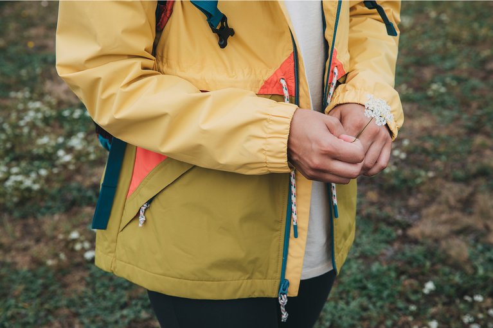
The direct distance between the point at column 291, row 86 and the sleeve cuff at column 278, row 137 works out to 10.6 centimetres.
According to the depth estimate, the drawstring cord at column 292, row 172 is 119.9 centimetres from the camera.
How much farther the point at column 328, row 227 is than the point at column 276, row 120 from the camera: 19.6 centimetres.
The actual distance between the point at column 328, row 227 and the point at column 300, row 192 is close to 11.9 centimetres.
